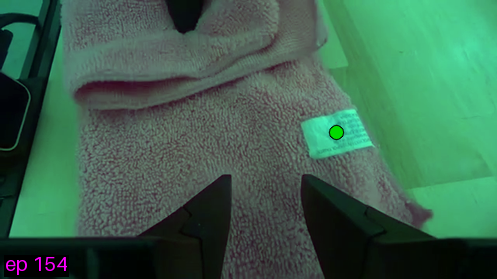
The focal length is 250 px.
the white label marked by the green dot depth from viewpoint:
5 inches.
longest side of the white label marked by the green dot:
1 inch.
